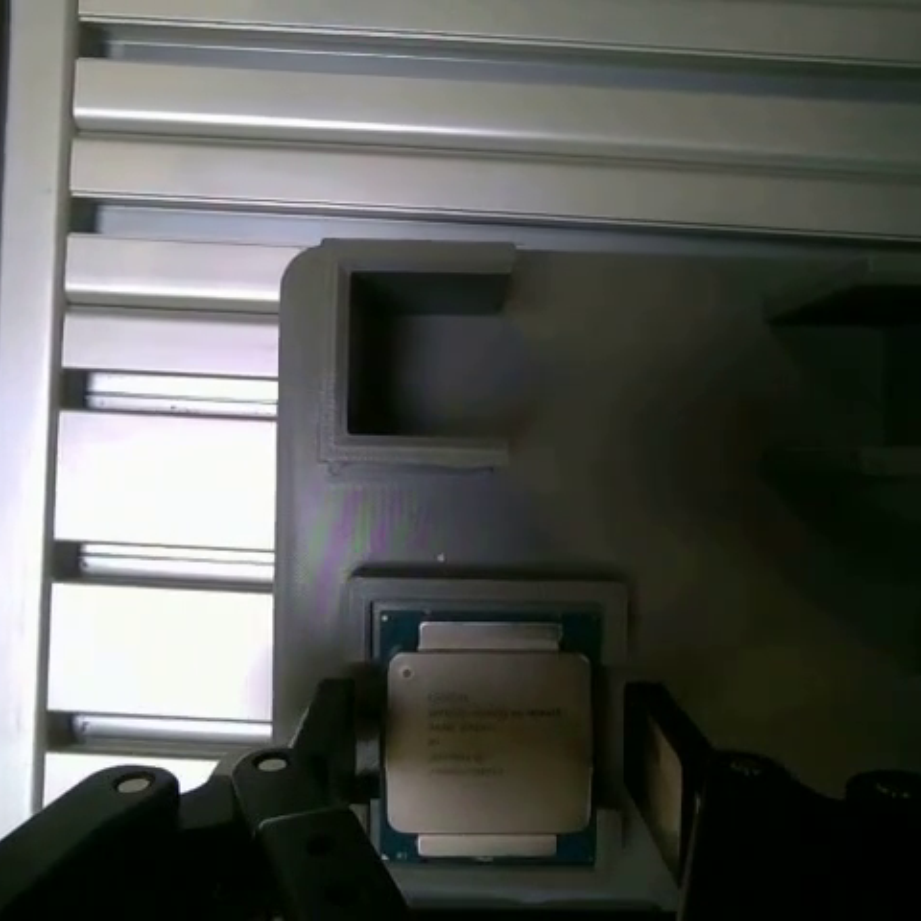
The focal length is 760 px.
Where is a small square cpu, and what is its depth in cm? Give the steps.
Position in the image: (490, 689)
Endpoints: (485, 860), (489, 610)
Apparent size = √((489 − 485)² + (860 − 610)²) = 250 px
Actual size ≈ 5.2 cm
Depth = focal length × actual size ÷ apparent size = 760 × 5.2 ÷ 250 = 15.8 cm
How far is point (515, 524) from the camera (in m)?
0.166
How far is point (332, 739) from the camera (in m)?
0.130
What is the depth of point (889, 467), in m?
0.130
